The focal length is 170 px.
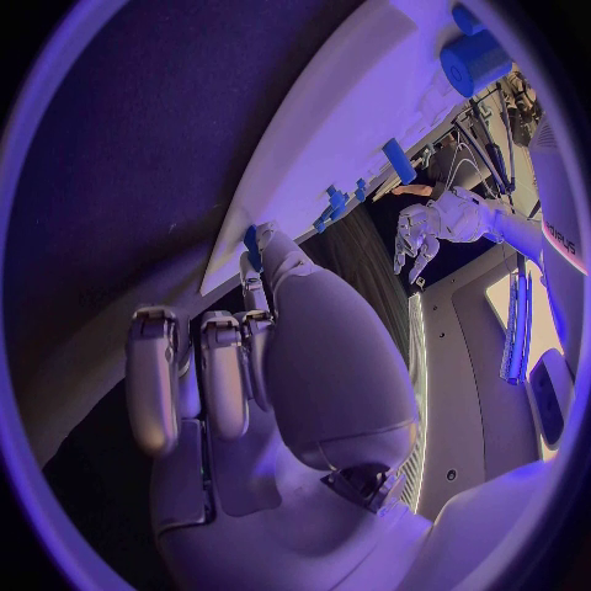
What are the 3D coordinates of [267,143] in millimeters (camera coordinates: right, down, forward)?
(-11, -57, 65)

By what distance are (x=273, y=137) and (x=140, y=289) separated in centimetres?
10.7

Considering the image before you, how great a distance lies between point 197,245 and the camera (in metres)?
0.103

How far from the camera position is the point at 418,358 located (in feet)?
5.646

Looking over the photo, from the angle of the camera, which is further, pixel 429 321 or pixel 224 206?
pixel 429 321

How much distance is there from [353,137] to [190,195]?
0.300ft

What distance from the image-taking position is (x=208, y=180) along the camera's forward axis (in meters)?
0.067

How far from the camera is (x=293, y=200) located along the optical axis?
0.366 ft

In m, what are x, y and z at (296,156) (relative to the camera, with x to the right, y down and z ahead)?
(0.002, -0.049, 0.065)

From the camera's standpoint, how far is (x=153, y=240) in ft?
0.215

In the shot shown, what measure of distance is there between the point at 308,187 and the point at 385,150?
0.293ft

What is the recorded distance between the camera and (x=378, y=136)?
0.090 meters

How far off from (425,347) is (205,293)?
2.553 meters

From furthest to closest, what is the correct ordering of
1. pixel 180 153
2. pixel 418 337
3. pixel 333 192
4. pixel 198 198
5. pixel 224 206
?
pixel 418 337 > pixel 333 192 > pixel 224 206 > pixel 198 198 > pixel 180 153

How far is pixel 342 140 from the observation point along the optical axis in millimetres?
72

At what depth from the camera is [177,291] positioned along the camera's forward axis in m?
0.129

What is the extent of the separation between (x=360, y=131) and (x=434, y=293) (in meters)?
3.392

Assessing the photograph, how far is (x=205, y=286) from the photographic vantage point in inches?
6.24

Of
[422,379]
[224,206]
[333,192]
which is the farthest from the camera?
[422,379]

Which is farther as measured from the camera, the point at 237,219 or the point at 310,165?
the point at 237,219

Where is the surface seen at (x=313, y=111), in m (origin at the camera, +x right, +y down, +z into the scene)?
(0.009, -0.058, 0.050)

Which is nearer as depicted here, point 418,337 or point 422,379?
point 422,379

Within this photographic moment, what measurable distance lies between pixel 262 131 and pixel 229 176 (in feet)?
0.083
